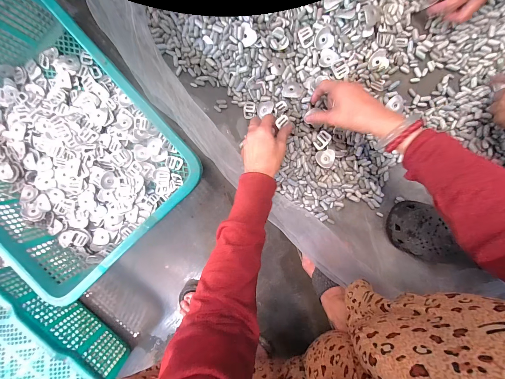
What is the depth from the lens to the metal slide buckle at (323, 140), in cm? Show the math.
Edge pixels: (327, 132), (316, 148)
True size across the line of sight ≈ 3.7 cm
Size in pixels = √((327 - 316)² + (148 - 132)²) = 19 px
Focal length ≈ 230 px
Depth = focal length · true size / size in pixels = 230 · 3.7 / 19 = 44.8 cm
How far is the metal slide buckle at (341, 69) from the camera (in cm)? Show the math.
Edge pixels: (336, 60), (344, 77)
True size across the line of sight ≈ 3.5 cm
Size in pixels = √((344 - 336)² + (77 - 60)²) = 19 px
Depth = focal length · true size / size in pixels = 230 · 3.5 / 19 = 42.4 cm
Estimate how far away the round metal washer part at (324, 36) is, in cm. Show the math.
Edge pixels: (324, 26), (324, 48)
True size across the line of sight ≈ 4.0 cm
Size in pixels = 48 - 26 = 22 px
Depth = focal length · true size / size in pixels = 230 · 4.0 / 22 = 41.8 cm
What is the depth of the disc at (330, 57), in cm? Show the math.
Edge pixels: (319, 57), (339, 57)
True size across the line of sight ≈ 3.7 cm
Size in pixels = 339 - 319 = 20 px
Depth = focal length · true size / size in pixels = 230 · 3.7 / 20 = 42.5 cm
